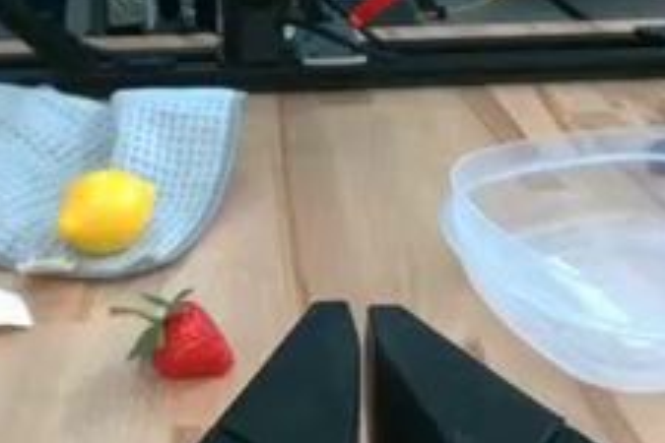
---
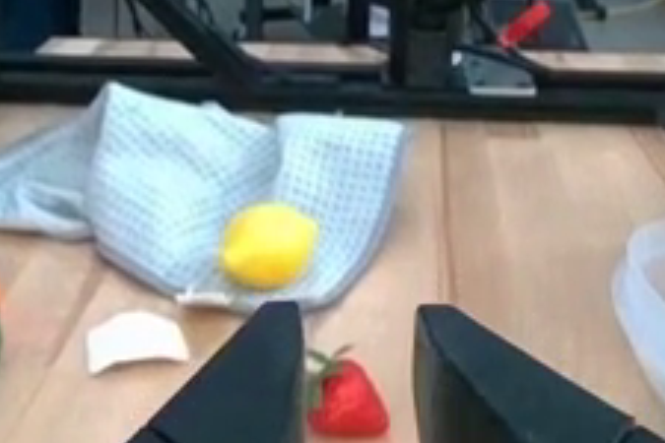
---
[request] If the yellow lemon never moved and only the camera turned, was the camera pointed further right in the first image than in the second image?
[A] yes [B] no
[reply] A
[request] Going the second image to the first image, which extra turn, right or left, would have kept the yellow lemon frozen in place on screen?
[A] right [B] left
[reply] B
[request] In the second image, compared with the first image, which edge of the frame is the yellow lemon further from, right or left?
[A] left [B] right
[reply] A
